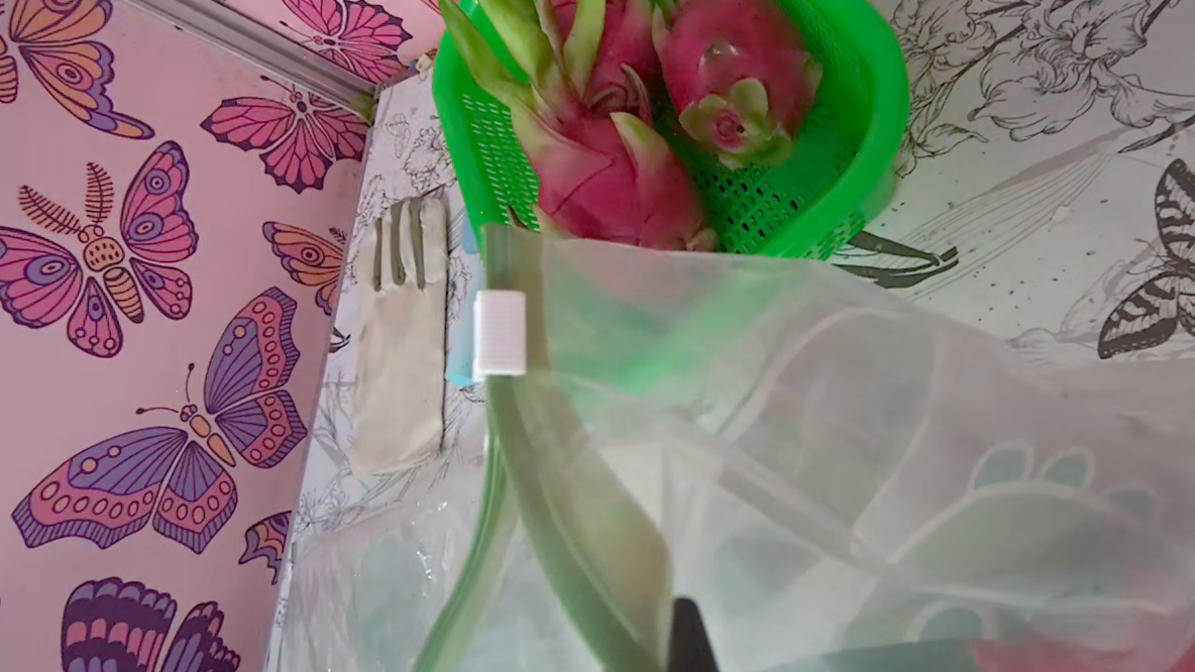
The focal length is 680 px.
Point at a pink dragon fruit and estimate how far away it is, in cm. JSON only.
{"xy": [738, 67], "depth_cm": 37.2}
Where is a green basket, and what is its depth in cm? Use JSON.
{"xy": [846, 188], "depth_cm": 30.8}
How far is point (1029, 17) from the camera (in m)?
0.37
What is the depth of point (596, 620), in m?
0.09
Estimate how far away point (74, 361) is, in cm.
63.9
